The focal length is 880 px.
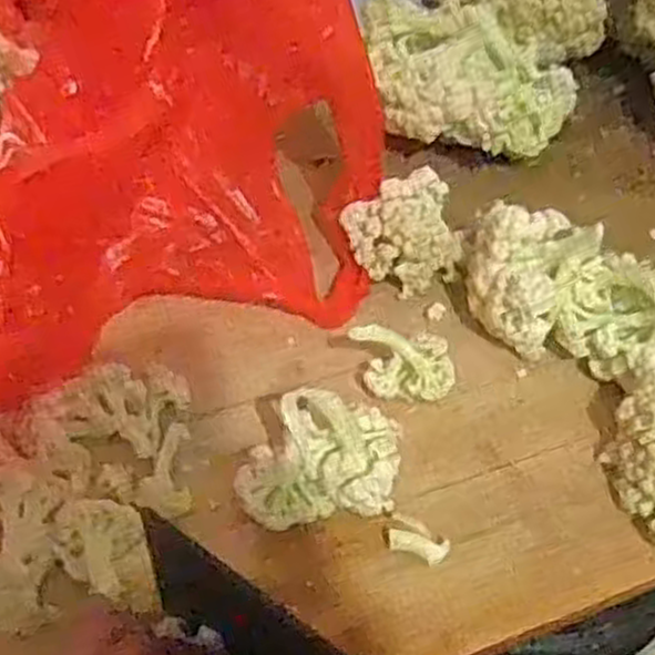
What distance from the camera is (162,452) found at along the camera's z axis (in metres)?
0.497

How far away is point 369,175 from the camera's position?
2.064 feet

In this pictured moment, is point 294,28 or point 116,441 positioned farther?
point 294,28

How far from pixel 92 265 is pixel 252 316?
108mm

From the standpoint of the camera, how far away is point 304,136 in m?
0.593

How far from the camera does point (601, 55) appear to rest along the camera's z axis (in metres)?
0.839

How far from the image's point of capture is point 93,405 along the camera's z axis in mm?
500

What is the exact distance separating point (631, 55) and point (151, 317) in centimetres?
51.1

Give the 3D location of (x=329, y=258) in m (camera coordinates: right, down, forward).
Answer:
(0.001, -0.045, 0.612)

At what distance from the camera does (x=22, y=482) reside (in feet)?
1.532

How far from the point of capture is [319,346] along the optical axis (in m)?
0.577

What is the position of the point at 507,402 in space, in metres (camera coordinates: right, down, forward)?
(0.113, 0.048, 0.554)

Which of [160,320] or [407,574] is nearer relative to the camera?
[407,574]

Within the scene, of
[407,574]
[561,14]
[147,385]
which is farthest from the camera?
[561,14]

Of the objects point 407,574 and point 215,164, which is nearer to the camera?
point 407,574

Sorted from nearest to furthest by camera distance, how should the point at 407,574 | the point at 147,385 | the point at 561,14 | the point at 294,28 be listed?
the point at 407,574 → the point at 147,385 → the point at 294,28 → the point at 561,14

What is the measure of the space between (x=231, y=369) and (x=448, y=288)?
16.6 centimetres

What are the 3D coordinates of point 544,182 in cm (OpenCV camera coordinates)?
(17.8, -11.6, 74.9)

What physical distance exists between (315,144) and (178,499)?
258mm

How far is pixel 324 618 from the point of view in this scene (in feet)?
1.429

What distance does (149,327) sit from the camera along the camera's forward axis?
1.874 feet

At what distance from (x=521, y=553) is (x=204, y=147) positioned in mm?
308

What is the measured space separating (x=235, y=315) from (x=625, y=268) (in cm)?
25.0
